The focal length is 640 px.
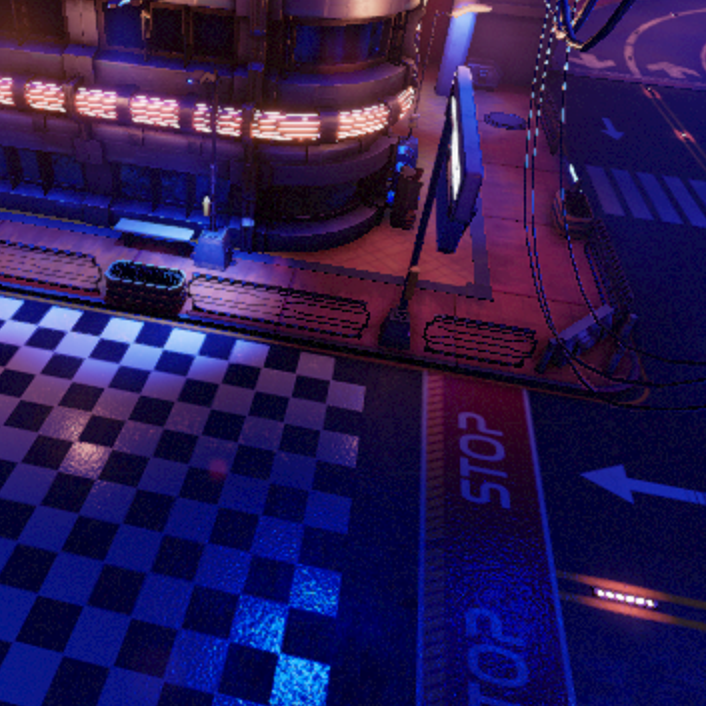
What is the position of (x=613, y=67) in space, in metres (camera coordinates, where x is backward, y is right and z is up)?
(-43.24, 15.84, 17.98)

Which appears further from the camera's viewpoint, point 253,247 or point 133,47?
point 253,247

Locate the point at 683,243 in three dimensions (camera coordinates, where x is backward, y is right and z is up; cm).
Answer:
(-2560, 1175, 404)

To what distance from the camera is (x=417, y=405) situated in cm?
1669

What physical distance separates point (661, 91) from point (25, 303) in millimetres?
37873

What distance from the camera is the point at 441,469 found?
15190mm

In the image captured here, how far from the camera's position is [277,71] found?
17.5 meters

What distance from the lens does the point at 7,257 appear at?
18.5 metres

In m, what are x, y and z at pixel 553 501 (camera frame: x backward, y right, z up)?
(-15.05, 4.27, -3.27)

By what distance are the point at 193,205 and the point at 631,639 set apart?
16475 millimetres

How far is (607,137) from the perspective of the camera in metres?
33.3

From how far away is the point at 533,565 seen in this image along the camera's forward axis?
44.8 feet

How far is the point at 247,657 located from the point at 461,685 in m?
3.72

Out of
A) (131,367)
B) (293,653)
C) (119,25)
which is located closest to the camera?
(293,653)

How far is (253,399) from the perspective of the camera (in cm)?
1587

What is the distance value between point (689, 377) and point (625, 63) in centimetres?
3247

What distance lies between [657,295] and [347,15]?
1331cm

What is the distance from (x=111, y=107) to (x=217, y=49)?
341 cm

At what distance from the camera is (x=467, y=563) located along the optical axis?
1340cm

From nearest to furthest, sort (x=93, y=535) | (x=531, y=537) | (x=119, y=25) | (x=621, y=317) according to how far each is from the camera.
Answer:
(x=93, y=535) → (x=531, y=537) → (x=119, y=25) → (x=621, y=317)

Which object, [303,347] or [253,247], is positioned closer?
[303,347]

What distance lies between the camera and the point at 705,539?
15.0m

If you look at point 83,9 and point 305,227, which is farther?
point 305,227
